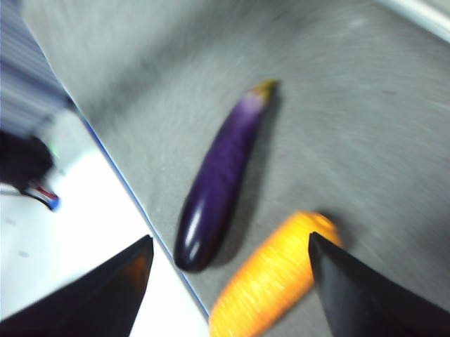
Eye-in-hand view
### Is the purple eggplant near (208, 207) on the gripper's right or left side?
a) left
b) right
a

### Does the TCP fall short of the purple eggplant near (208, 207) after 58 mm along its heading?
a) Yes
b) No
a

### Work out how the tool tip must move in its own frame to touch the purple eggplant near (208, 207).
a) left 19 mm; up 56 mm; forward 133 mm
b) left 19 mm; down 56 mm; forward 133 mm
b

